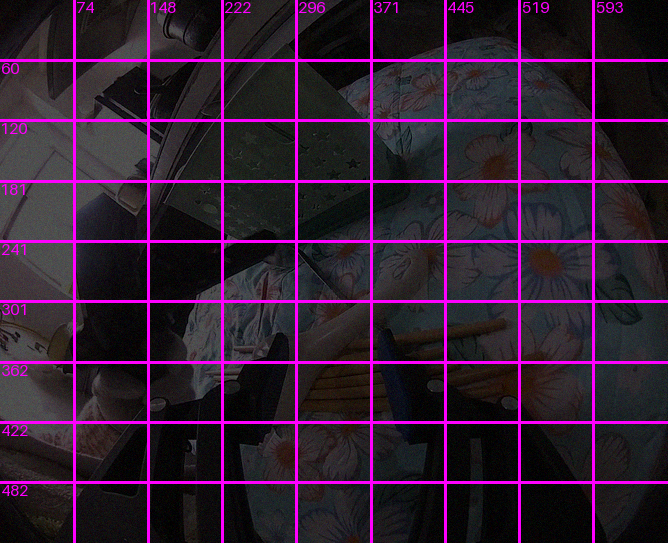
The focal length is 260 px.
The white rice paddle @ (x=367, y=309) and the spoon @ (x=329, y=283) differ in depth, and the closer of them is the white rice paddle.
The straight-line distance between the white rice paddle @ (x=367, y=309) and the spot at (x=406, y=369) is 5.5 cm.
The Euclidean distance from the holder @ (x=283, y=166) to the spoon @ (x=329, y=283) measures 9.5 cm.
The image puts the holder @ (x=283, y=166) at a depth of 17.8 cm.
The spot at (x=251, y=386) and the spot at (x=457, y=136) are 20.3 cm apart.
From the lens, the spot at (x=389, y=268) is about 16.0 cm away.
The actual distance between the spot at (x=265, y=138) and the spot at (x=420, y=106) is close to 15.7 cm.
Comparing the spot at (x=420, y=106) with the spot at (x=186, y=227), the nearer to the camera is the spot at (x=420, y=106).
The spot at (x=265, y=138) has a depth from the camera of 15.3 cm.
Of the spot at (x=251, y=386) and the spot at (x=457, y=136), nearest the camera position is the spot at (x=251, y=386).
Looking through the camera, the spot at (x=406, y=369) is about 8.9 cm away.
